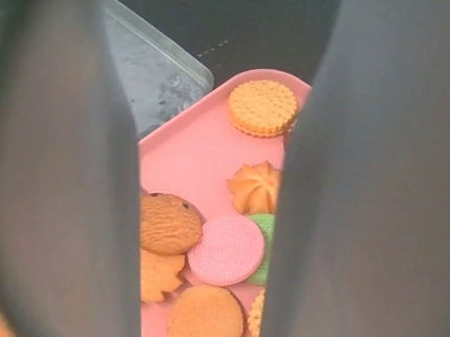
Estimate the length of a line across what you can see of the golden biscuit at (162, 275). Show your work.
Actual size ≈ 2.4 cm
Edge pixels: (162, 256), (162, 300)
Size in the image = 300 - 256 = 44 px
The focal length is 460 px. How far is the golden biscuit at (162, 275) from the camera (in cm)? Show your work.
Distance from the camera = focal length · actual size / size in the image = 460 · 2.4 / 44 = 25.1 cm
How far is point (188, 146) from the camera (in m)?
0.310
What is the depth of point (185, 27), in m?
0.379
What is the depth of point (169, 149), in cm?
30.9
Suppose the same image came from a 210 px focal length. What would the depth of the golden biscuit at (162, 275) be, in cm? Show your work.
Distance from the camera = focal length · actual size / size in the image = 210 · 2.4 / 44 = 11.5 cm
